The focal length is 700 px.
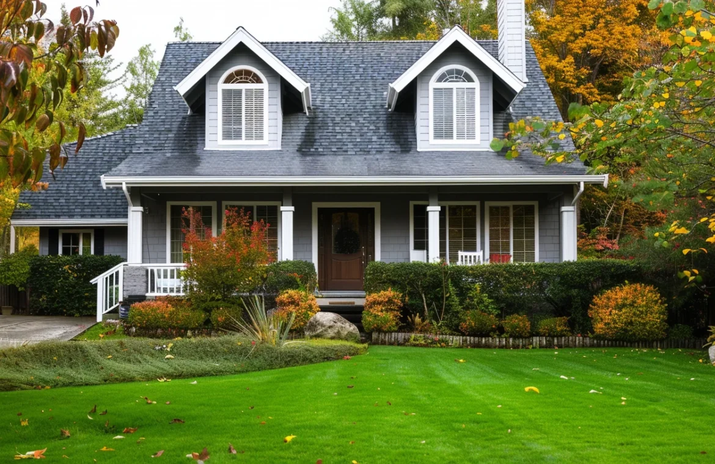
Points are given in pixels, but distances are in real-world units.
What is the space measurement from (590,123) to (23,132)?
15842 mm

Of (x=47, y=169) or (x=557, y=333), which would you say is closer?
(x=557, y=333)

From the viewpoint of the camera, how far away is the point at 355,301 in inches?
608

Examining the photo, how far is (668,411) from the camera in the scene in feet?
22.4

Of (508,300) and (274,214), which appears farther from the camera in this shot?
(274,214)

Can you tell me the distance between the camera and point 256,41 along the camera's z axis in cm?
1636

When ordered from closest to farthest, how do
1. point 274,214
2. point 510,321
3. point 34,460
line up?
point 34,460
point 510,321
point 274,214

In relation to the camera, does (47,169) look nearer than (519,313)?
No

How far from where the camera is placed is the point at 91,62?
92.3ft

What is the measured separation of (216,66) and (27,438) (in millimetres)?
12443

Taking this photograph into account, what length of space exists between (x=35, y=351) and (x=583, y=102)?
23.2m

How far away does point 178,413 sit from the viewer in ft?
21.7

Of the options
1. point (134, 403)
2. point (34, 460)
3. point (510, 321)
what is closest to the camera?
point (34, 460)

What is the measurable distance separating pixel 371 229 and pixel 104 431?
1149 cm

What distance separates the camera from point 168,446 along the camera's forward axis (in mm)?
5480

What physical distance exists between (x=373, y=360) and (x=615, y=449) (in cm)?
539

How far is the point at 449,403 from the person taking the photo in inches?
281

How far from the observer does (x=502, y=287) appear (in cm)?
1359

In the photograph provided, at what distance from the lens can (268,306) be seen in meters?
14.1

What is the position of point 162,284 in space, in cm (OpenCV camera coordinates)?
(-423, 113, 1509)

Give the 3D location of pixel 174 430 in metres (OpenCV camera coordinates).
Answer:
(-1.57, 1.71, 6.00)

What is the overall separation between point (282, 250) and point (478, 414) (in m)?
9.17

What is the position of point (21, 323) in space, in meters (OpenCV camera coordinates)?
(-7.63, 2.08, 15.84)
